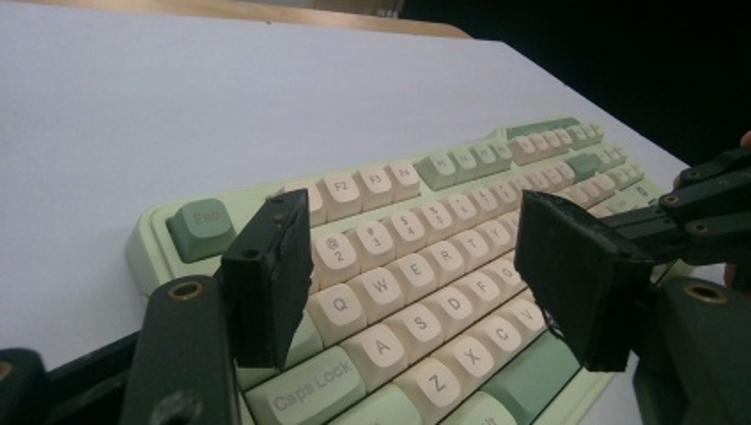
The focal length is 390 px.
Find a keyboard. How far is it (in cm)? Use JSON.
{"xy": [425, 347], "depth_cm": 13.2}
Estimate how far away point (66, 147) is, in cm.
17.9
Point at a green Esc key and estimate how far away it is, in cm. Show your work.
Position in the image: (199, 225)
Endpoints: (172, 240), (229, 219)
Size in pixels = √((229 - 172)² + (240 - 219)²) = 61 px
Physical size ≈ 2.0 cm
Distance = focal length · physical size / size in pixels = 390 · 2.0 / 61 = 12.8 cm
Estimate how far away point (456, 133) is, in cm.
32.2
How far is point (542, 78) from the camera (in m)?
0.527
